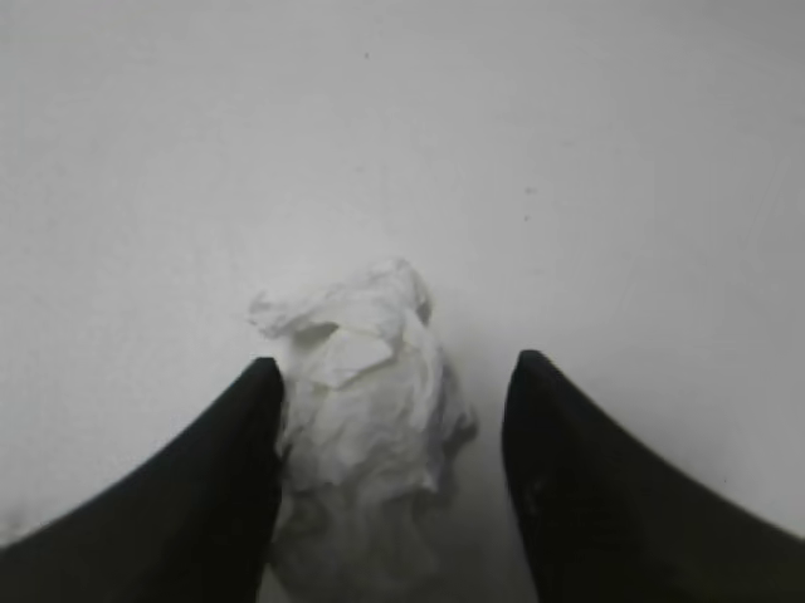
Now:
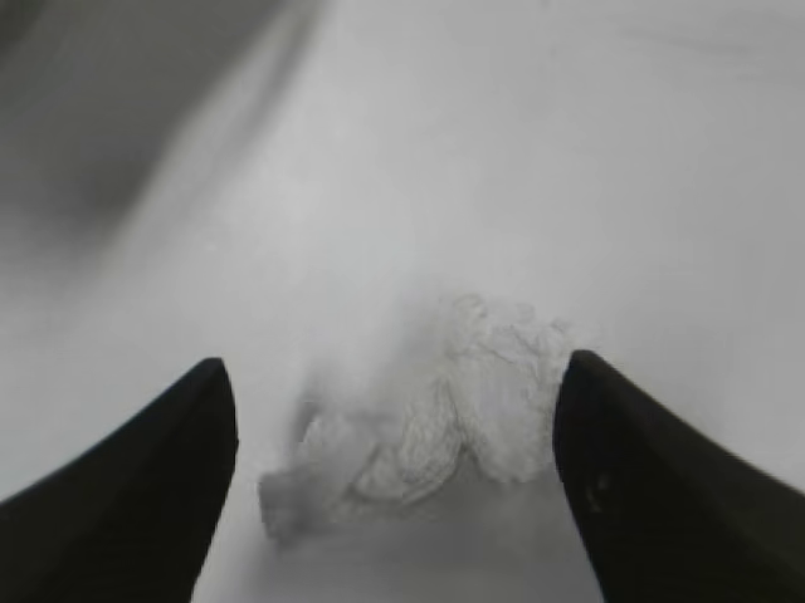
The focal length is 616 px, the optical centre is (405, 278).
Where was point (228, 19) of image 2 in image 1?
out of view
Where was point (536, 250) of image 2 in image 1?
out of view
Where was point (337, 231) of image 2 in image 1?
out of view
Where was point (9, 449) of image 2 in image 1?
out of view
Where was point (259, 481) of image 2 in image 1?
out of view
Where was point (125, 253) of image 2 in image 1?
out of view
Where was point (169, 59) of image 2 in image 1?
out of view
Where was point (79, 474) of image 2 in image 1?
on the gripper
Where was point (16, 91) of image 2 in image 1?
out of view
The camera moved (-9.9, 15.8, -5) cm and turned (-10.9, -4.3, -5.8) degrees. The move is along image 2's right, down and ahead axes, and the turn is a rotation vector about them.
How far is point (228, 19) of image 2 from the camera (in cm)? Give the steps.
Same point in image 1: out of view, so can't triangulate
Estimated depth: about 17.6 cm
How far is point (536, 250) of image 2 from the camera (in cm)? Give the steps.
Same point in image 1: out of view, so can't triangulate
Estimated depth: about 17.3 cm
